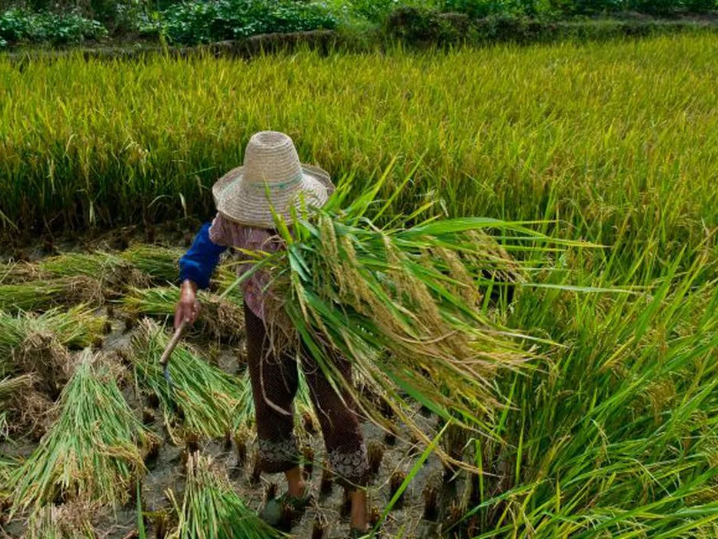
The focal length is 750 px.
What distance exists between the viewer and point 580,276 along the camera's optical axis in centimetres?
179

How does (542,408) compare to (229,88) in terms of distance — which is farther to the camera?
(229,88)

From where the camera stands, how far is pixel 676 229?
243 centimetres

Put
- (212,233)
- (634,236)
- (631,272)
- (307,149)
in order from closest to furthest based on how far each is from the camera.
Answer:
1. (212,233)
2. (631,272)
3. (634,236)
4. (307,149)

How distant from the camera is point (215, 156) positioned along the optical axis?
2954mm

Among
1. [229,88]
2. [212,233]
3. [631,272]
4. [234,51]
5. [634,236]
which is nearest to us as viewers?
[212,233]

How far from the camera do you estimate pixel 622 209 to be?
2.36m

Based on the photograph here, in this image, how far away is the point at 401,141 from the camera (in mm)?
2920

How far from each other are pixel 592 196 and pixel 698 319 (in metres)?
0.87

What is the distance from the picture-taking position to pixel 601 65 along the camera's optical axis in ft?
16.8

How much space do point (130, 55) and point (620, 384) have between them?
4.11m

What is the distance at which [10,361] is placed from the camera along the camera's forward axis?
209 cm

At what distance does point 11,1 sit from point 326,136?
3900mm

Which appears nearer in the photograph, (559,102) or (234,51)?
(559,102)

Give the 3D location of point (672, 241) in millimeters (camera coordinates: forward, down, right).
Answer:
(2268, -84, 934)

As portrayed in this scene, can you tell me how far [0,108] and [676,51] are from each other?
4936mm

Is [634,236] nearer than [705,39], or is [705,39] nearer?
[634,236]

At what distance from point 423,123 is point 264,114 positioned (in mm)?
679

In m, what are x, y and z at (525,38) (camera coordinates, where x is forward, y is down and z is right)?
(6.31, -1.93, 1.39)

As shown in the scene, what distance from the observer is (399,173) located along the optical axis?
288 centimetres

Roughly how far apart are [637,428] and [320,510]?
70 centimetres

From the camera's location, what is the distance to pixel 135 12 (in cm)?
540

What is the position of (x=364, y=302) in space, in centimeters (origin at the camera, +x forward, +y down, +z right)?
(128, 6, 1)
